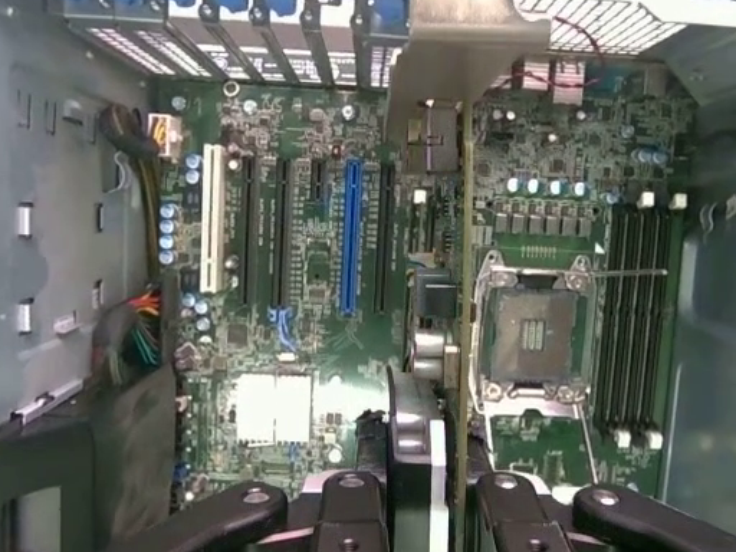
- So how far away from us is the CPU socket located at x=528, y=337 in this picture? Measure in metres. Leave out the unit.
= 0.349
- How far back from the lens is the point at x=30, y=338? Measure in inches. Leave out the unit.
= 9.2
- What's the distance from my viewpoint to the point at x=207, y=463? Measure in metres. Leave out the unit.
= 0.359
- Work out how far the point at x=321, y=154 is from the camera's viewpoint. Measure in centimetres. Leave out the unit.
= 33.9
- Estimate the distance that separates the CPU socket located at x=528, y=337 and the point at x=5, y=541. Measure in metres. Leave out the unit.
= 0.277
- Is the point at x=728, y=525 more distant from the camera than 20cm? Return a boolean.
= true
